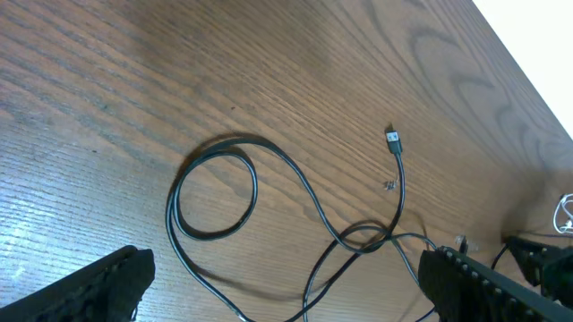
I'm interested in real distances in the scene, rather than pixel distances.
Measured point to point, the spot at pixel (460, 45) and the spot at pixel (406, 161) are 0.181m apart.
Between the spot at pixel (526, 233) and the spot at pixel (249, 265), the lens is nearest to the spot at pixel (249, 265).
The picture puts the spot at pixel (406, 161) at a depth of 0.378m.
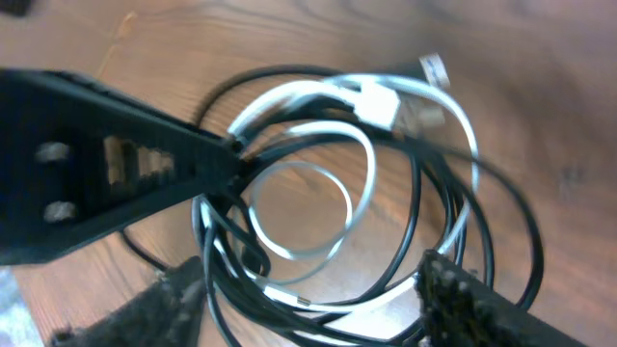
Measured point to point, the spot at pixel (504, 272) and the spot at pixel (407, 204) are 0.093m apart.
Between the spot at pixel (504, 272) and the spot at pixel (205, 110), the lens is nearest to the spot at pixel (504, 272).
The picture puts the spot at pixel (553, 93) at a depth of 0.259m.
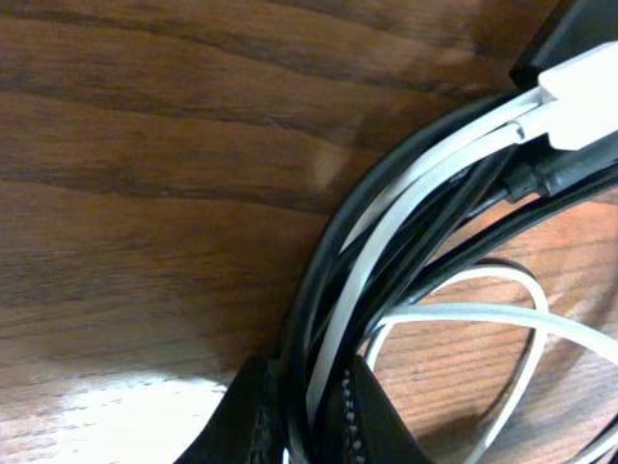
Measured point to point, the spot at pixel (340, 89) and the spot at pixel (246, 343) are 0.056m apart.
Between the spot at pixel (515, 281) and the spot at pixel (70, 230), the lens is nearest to the spot at pixel (70, 230).
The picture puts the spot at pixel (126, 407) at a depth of 0.087m.
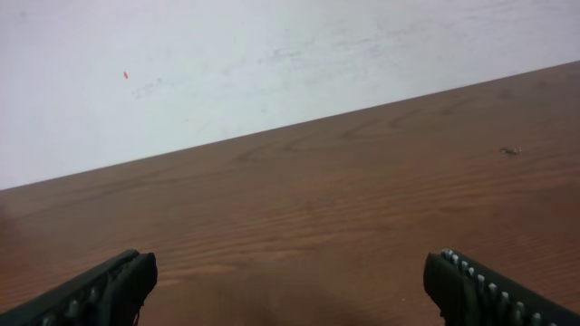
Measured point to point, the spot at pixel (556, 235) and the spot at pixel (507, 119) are 0.277m apart.
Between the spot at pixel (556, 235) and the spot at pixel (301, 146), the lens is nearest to the spot at pixel (556, 235).
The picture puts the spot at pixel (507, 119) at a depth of 0.491m.
